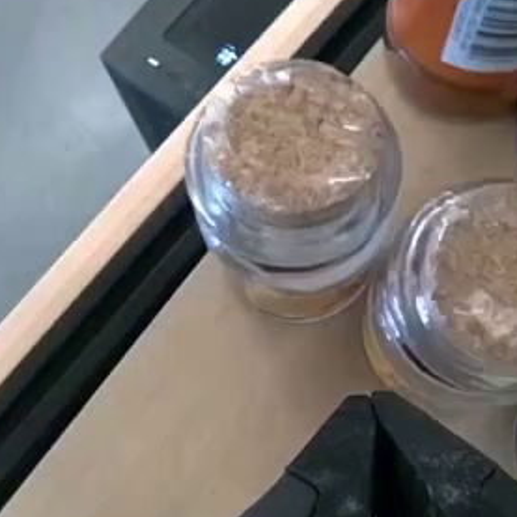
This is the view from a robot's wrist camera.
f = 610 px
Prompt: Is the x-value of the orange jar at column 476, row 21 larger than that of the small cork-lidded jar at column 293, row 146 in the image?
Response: yes

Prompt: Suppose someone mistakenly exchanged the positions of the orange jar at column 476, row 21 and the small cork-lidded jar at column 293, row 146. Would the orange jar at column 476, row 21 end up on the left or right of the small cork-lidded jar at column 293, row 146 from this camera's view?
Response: left

